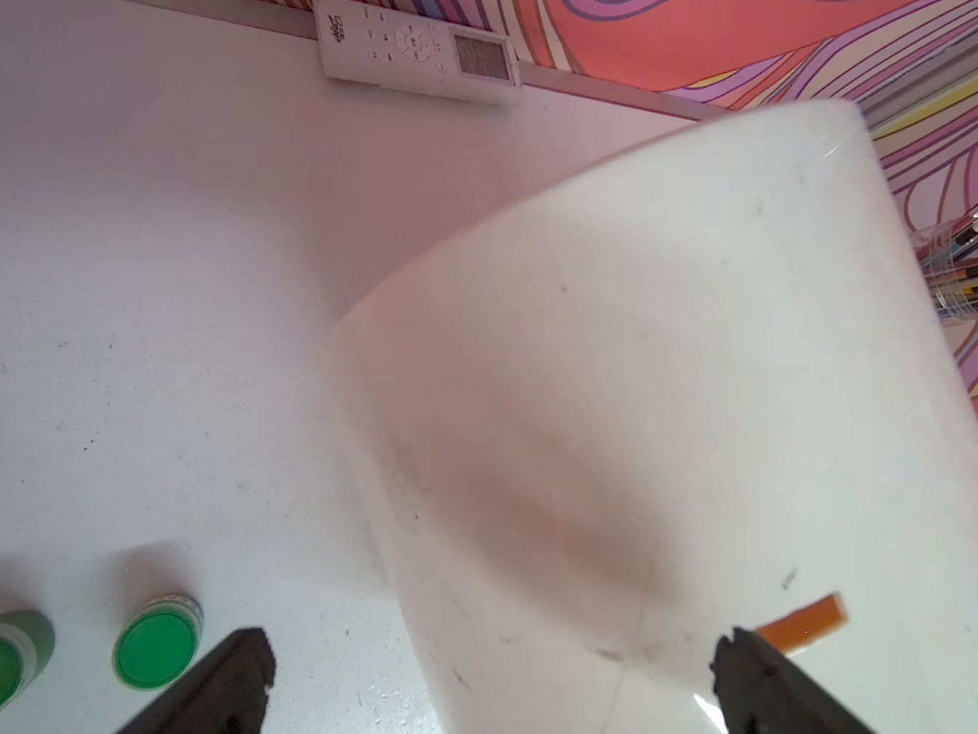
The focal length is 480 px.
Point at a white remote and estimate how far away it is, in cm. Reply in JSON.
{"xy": [384, 47], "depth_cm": 33.4}
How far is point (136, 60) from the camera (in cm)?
28.0
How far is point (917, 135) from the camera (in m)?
0.578
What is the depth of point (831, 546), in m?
0.111
